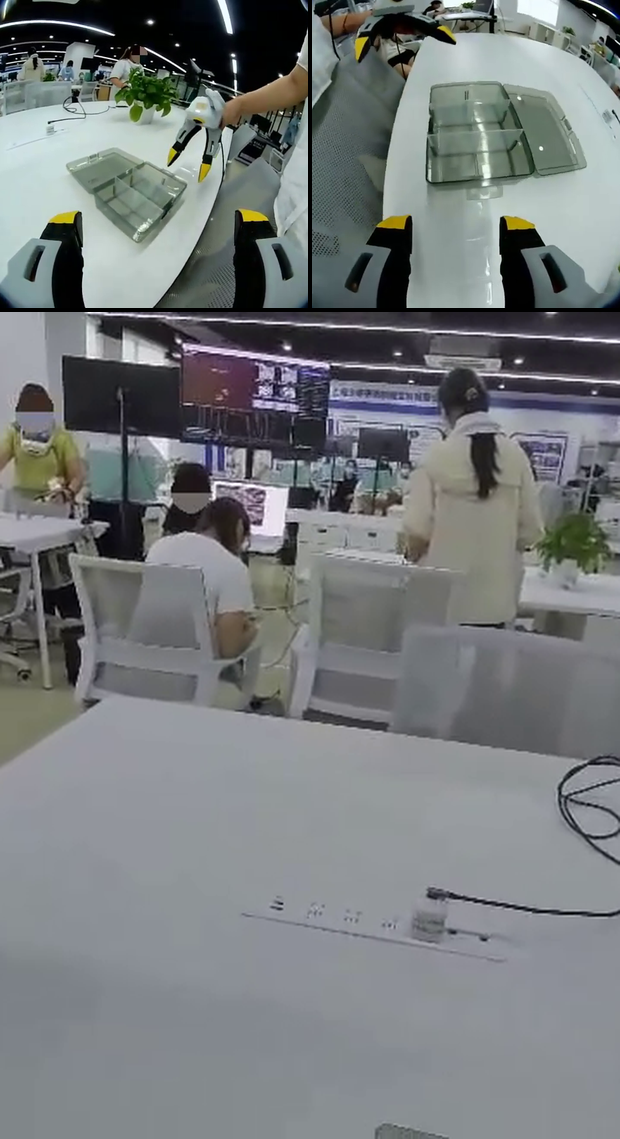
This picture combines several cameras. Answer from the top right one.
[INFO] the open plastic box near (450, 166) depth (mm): 185
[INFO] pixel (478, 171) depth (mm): 181
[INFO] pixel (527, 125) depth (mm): 189
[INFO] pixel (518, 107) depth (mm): 201
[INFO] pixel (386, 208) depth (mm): 155
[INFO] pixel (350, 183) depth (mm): 135
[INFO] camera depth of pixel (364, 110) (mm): 194
